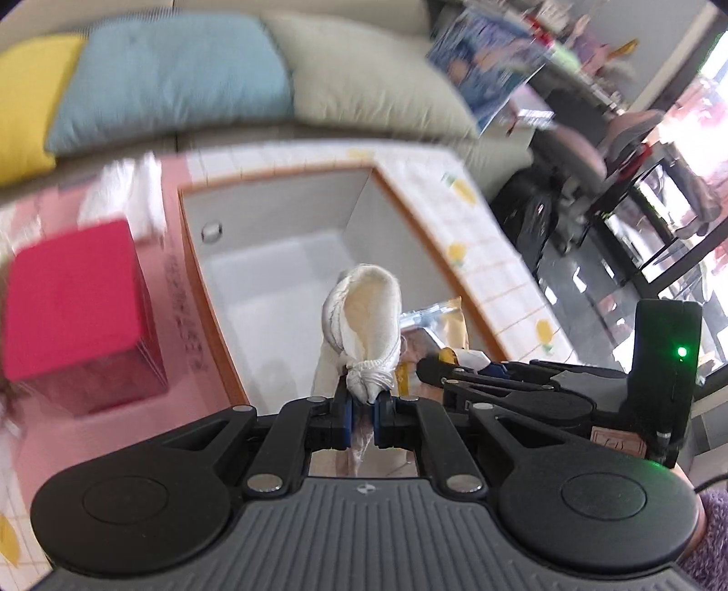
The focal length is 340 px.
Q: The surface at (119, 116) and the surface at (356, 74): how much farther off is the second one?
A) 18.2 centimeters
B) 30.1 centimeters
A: A
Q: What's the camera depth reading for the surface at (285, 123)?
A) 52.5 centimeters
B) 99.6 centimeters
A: A
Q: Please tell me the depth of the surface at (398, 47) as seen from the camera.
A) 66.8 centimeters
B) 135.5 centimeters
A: A
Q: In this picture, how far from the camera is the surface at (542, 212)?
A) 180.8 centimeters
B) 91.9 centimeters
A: B
